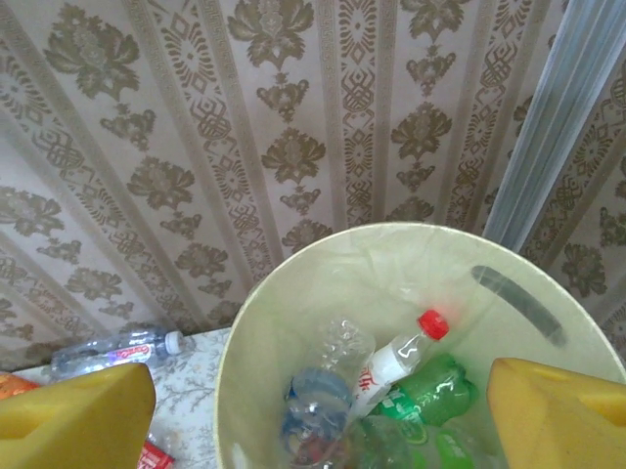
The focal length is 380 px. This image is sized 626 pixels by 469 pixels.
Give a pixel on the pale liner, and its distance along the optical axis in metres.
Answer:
[294, 294], 0.328 metres

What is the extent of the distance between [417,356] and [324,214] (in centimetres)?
19.8

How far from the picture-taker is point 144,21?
0.934 ft

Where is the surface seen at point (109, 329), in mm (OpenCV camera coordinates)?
(-311, 144, 570)

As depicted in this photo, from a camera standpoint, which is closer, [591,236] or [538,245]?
[591,236]

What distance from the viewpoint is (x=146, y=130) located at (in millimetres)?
350

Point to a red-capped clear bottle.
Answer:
(401, 357)

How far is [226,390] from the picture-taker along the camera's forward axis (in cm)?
25.6

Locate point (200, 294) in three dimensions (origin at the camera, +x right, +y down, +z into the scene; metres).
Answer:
(-0.168, 0.088, 0.553)

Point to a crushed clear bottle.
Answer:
(337, 342)

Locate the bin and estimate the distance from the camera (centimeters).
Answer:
(391, 254), 35.0 centimeters

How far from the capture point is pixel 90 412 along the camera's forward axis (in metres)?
0.069

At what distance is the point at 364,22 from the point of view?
317mm

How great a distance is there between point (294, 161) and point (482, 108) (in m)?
0.209

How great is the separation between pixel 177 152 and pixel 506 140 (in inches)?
14.49

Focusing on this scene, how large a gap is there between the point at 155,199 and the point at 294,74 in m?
0.200

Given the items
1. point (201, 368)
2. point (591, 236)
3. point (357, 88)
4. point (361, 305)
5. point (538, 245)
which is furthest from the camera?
point (201, 368)

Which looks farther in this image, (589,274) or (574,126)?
(589,274)

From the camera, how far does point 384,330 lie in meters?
0.416

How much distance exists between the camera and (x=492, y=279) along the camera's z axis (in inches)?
12.80

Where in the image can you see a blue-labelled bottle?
[112, 353]

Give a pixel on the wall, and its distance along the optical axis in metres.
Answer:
[294, 117], 0.371 metres

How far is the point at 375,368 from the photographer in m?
0.391
